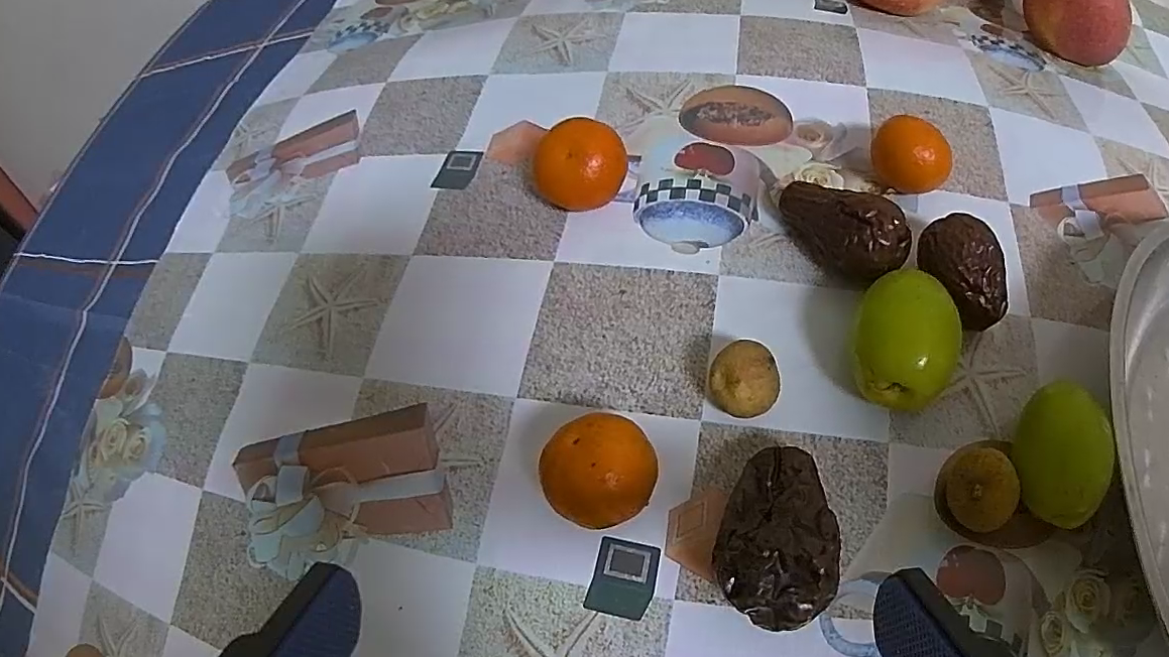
[request] Shifting my gaze from the dark wrinkled avocado to the orange located at (598,471) in this shot, do my eyes move right or left?
[reply] left
[request] If the camera swivels sideways, in which direction, right or left, is the dark wrinkled avocado lost before it is ever centred?
[reply] left
